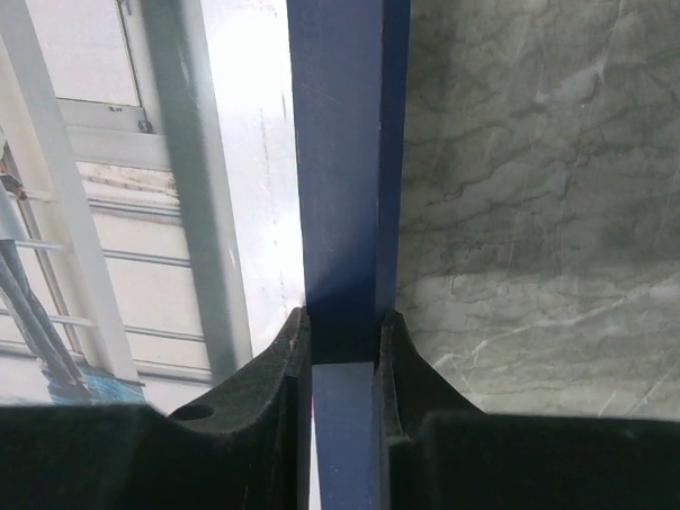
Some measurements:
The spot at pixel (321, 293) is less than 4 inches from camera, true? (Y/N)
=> N.
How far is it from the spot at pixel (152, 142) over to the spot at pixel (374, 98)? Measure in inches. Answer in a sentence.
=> A straight line from the spot at pixel (152, 142) to the spot at pixel (374, 98) would be 3.4 inches long.
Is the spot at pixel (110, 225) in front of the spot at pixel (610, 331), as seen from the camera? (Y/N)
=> N.
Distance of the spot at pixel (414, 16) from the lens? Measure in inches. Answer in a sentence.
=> Measured from the camera, the spot at pixel (414, 16) is 4.7 inches away.
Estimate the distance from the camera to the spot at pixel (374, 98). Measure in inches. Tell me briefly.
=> The spot at pixel (374, 98) sits 4.4 inches from the camera.
